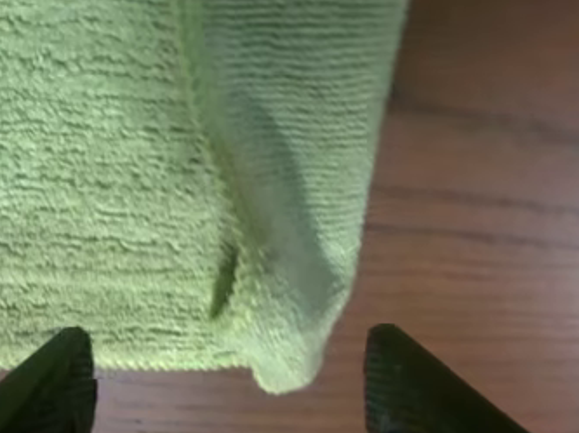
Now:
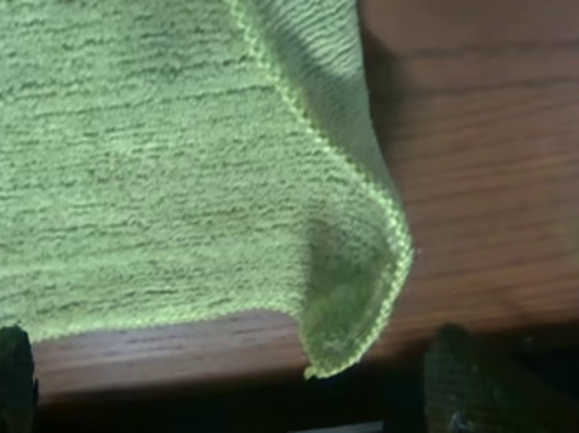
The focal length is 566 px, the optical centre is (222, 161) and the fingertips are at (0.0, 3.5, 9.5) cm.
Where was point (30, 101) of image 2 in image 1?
[96, 77]
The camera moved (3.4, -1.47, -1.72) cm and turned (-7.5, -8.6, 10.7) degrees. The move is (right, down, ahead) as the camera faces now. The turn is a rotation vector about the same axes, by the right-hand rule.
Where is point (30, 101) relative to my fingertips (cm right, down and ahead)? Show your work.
Match in image 1: (96, 77)
Lens distortion: small
With the camera's turn undone = (96, 77) rotated by (7.5, 8.6, -10.7) degrees = (160, 20)
Parallax in x = 160 - 30 = 130 px
Pixels from centre = 160 - 222 = -62 px
Depth = (focal length * move right - pixels from centre * move ahead) / parallax = (566 * 3.4 - (-62) * (-1.72)) / 130 = (1924.4 - 106.64) / 130 = 1817.76 / 130 = 14.0 cm
Right of the camera = (x - centre x) * depth / focal length = (30 - 222) * 14.0 / 566 = -4.7 cm
Down from the camera = (y - centre y) * depth / focal length = (101 - 161) * 14.0 / 566 = -1.5 cm
Offset = (right, down, depth) - fingertips = (-4.7, -1.5, 14.0) - (0.0, 3.5, 9.5) = (-4.7, -5.0, 4.5) cm
Between the fingers? no
